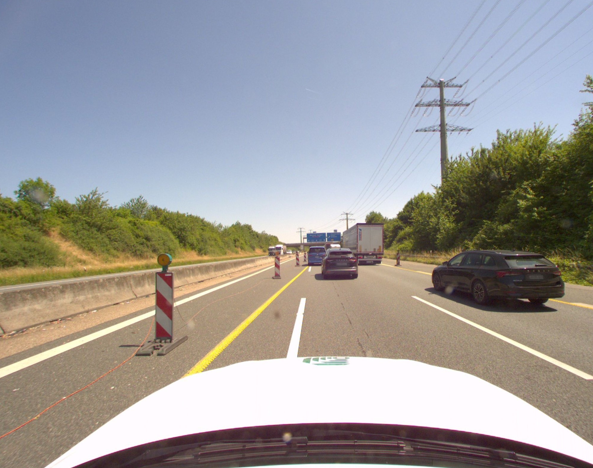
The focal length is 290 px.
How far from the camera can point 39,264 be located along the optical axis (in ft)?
95.6

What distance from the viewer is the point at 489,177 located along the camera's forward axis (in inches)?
1107

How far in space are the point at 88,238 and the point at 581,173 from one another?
52.1 meters

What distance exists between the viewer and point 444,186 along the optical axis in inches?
1522

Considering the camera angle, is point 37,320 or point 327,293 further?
point 327,293

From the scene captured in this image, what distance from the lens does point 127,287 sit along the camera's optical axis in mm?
9809

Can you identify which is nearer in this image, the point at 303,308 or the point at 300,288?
the point at 303,308

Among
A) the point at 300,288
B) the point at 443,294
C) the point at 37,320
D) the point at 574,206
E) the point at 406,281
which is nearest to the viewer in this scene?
the point at 37,320

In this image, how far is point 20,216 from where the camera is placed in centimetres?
3259

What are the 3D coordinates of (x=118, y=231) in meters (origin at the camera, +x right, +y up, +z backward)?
(-26.85, 0.29, -46.96)

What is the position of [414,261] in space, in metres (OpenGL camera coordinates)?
(14.32, -3.24, -33.26)

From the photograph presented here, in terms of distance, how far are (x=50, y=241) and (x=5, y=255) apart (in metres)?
9.48

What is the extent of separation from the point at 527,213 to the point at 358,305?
71.0ft

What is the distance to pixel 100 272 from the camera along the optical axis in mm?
32386

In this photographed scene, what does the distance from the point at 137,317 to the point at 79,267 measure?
30670 millimetres

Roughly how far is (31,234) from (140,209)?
34.8 meters

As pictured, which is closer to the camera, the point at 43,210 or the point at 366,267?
the point at 366,267

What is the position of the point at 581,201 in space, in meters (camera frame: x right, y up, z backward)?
(17.32, 1.97, -16.02)

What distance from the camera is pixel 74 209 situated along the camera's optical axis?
43.0 meters

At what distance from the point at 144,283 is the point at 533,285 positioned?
11.7 metres

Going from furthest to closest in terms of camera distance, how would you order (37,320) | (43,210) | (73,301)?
(43,210)
(73,301)
(37,320)

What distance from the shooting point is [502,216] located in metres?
23.4

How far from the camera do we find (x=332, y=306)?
7561 mm
